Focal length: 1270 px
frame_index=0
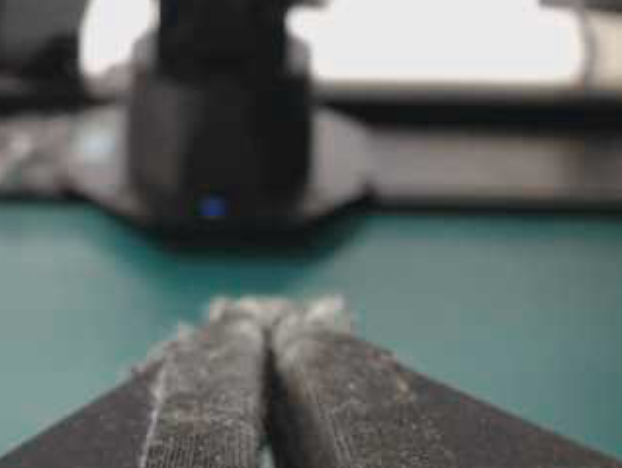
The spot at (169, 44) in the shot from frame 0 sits 70.7 cm from the camera.
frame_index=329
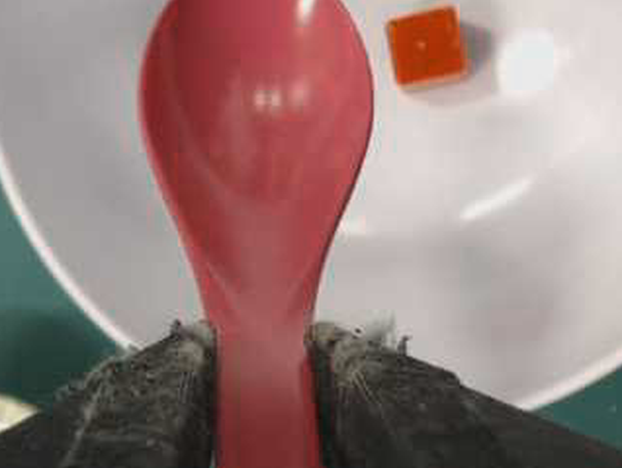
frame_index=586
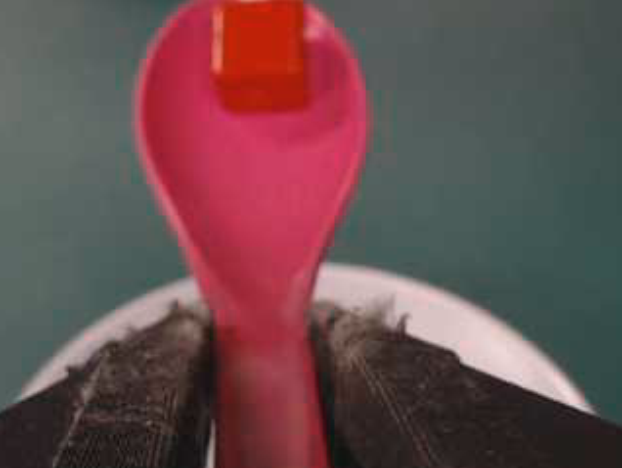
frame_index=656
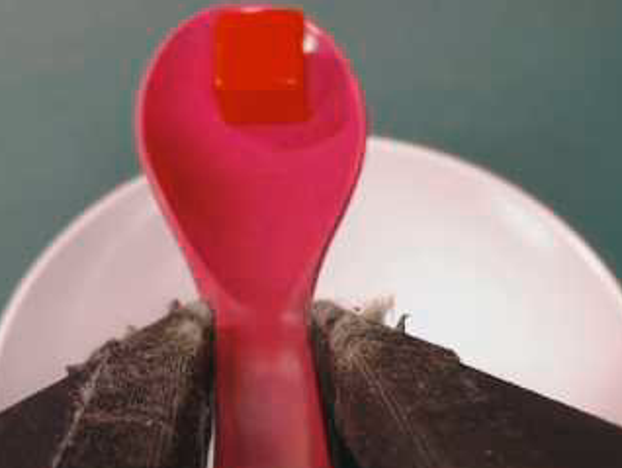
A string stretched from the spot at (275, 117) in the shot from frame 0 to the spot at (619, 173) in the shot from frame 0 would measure 26.7 cm.
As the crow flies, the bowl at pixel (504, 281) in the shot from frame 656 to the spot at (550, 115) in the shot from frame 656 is 11.8 cm.
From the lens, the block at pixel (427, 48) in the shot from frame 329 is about 27.2 cm away.
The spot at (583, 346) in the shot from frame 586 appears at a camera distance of 41.8 cm.
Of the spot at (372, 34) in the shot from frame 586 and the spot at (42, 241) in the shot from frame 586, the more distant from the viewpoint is the spot at (372, 34) in the shot from frame 586.
